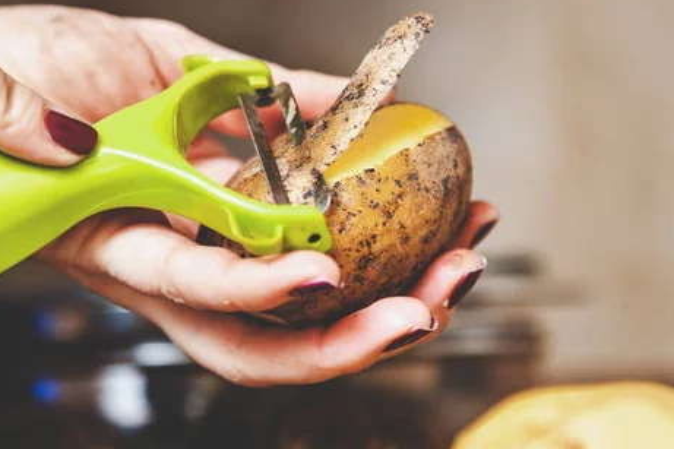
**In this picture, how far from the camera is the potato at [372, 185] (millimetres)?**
367 mm

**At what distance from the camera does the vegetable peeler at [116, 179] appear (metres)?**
0.355 m

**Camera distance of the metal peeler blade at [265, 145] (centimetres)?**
36.9 cm

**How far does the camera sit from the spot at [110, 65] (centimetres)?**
47.7 cm

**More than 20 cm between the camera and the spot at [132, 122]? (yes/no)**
yes

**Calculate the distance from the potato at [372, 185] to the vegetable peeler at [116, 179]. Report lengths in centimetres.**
7.6 cm

